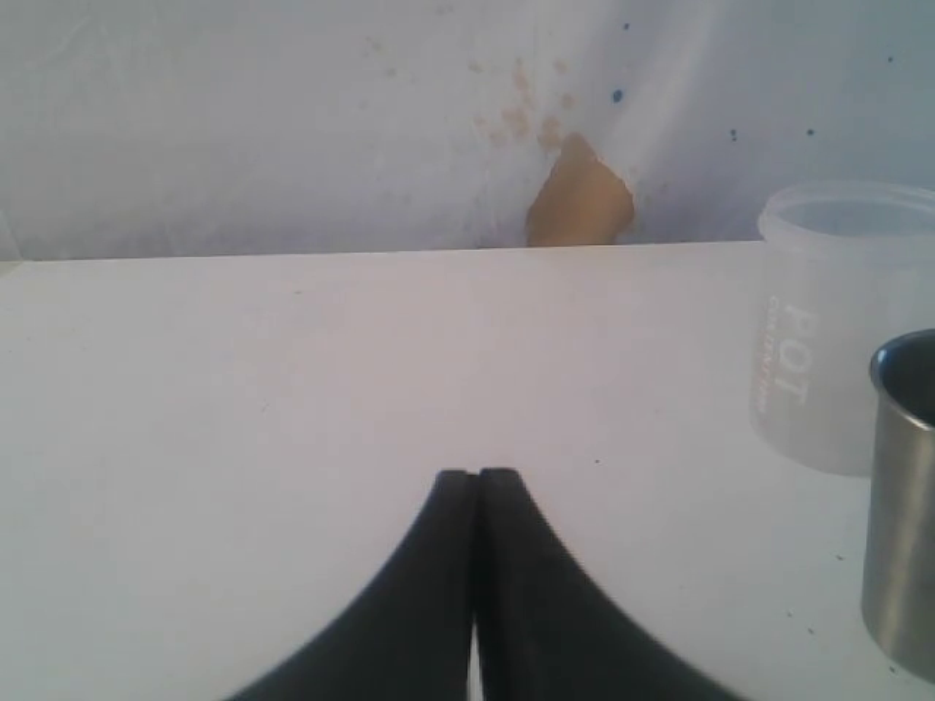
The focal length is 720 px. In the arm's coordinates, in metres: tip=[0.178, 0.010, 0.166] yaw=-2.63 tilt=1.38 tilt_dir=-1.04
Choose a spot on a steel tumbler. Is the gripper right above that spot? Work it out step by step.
Steel tumbler: at (906, 504)
Spot straight below the gripper: below the image
Gap right in the image: about 0.154 m
Gap up in the image: about 0.107 m
Image right, in the arm's axes = (cos(yaw), sin(yaw)) = (cos(-2.63), sin(-2.63)) = (-0.872, -0.490)
Image up, in the arm's axes = (-sin(yaw), cos(yaw)) = (0.490, -0.872)
Move = gap right * image right + gap up * image up = 0.154 * (-0.872, -0.490) + 0.107 * (0.490, -0.872) = (-0.082, -0.169) m
Goal = tip + move = (0.178, 0.010) + (-0.082, -0.169) = (0.096, -0.159) m
Length of the move = sqrt((-0.082)^2 + (-0.169)^2) = 0.188 m
Lined up (within 0.02 m)? 0.188 >= 0.02, so no
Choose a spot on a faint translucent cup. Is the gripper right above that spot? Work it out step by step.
Faint translucent cup: at (840, 327)
Spot straight below the gripper: below the image
Gap right in the image: about 0.181 m
Gap up in the image: about 0.226 m
Image right, in the arm's axes = (cos(yaw), sin(yaw)) = (cos(-2.63), sin(-2.63)) = (-0.872, -0.490)
Image up, in the arm's axes = (-sin(yaw), cos(yaw)) = (0.490, -0.872)
Move = gap right * image right + gap up * image up = 0.181 * (-0.872, -0.490) + 0.226 * (0.490, -0.872) = (-0.047, -0.286) m
Goal = tip + move = (0.178, 0.010) + (-0.047, -0.286) = (0.131, -0.276) m
Length of the move = sqrt((-0.047)^2 + (-0.286)^2) = 0.290 m
Lined up (within 0.02 m)? 0.290 >= 0.02, so no
